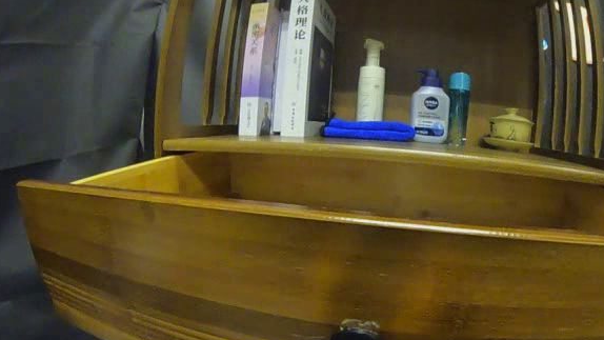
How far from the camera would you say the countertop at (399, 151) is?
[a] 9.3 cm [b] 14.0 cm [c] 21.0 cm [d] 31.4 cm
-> d
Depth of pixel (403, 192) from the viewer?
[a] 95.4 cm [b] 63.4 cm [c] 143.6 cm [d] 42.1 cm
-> d
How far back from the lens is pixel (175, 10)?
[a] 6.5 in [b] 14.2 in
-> b
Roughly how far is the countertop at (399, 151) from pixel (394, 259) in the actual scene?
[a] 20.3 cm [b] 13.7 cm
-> a
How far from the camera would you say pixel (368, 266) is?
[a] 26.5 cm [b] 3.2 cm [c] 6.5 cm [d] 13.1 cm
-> d
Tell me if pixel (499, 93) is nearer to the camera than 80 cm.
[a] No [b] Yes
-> b
